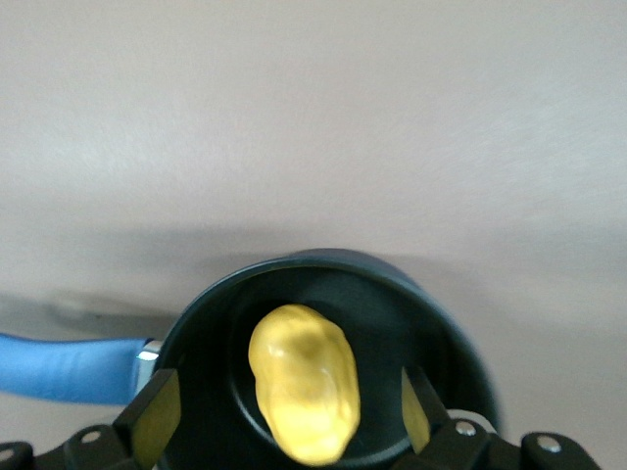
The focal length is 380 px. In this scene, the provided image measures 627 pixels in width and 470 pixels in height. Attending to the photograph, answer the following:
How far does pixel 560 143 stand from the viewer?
0.234 meters

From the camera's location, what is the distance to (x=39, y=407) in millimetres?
307

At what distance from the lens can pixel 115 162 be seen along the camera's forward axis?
0.277 metres

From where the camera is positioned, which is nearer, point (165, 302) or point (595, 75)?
point (595, 75)

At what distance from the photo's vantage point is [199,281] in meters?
0.274

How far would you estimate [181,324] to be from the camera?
0.183 metres

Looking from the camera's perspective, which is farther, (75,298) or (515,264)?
(75,298)

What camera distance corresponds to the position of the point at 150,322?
0.283 meters

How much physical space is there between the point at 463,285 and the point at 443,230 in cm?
3.9

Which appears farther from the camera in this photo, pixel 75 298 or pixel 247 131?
pixel 75 298

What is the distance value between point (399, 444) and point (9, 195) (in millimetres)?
344

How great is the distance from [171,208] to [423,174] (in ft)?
0.580

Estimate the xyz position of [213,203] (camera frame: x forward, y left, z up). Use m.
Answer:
(0.268, 0.072, 0.024)

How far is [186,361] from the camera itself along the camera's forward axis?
8.75 inches

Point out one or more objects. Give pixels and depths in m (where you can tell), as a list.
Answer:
- pot (432, 319)
- yellow potato (303, 382): 0.209 m

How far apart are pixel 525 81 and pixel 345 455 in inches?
10.71

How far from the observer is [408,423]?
0.457ft

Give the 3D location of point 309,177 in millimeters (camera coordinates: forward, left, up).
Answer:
(256, 5, 40)
